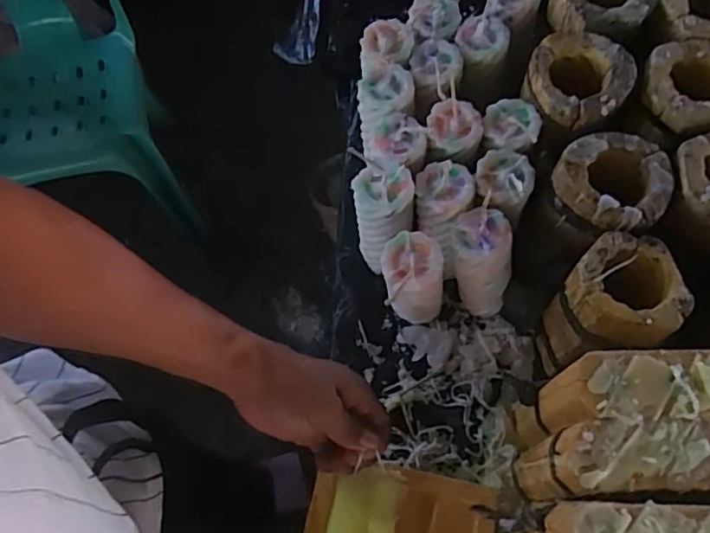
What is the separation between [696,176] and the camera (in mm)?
509

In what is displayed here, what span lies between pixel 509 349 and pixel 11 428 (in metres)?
0.450

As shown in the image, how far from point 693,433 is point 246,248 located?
3.736 ft

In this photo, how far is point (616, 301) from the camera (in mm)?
476

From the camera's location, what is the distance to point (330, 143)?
190.1 centimetres

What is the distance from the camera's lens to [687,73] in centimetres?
55.6

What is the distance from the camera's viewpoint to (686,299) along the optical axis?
1.542 feet

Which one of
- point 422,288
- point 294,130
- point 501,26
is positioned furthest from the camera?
point 294,130

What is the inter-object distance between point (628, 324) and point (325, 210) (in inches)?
36.73

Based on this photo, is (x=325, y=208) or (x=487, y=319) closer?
(x=487, y=319)

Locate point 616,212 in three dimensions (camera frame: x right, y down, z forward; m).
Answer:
(0.217, -0.045, 0.503)

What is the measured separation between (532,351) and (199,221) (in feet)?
3.108

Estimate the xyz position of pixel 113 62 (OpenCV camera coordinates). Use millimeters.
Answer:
(-543, -459, 1363)

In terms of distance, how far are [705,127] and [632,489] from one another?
1.091ft

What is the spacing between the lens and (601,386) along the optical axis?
396 mm

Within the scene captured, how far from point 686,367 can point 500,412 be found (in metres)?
0.219

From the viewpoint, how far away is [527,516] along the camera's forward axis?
437 millimetres

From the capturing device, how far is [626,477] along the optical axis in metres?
0.377

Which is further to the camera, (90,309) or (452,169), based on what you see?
(452,169)

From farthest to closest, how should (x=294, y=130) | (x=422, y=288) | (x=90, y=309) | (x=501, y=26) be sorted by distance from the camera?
(x=294, y=130)
(x=501, y=26)
(x=422, y=288)
(x=90, y=309)

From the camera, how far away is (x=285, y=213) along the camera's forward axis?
1.390 metres

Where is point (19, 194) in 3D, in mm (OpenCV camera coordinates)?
(-217, -47, 392)
